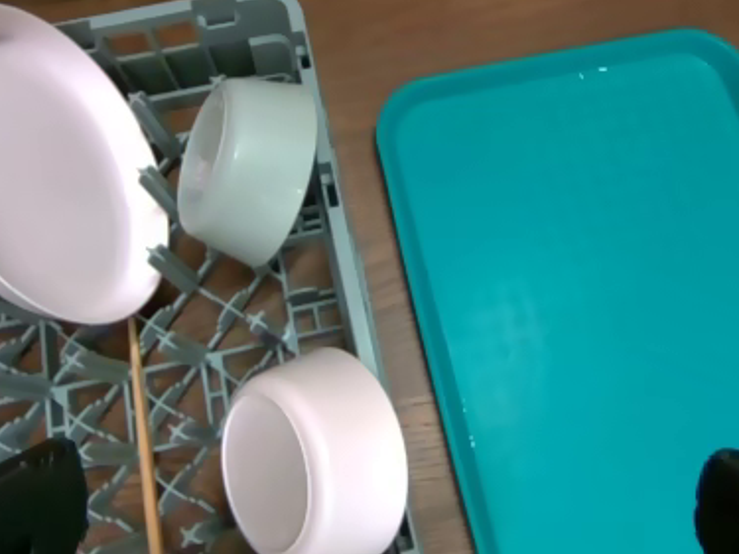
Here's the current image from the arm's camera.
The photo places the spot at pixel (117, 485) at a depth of 42.0cm.
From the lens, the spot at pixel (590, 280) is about 46.1cm away.
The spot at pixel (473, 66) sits 50.0cm from the camera.
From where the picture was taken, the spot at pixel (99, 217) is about 40.8cm away.
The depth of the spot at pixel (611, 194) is 47.8cm.
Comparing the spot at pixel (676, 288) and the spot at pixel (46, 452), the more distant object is the spot at pixel (676, 288).
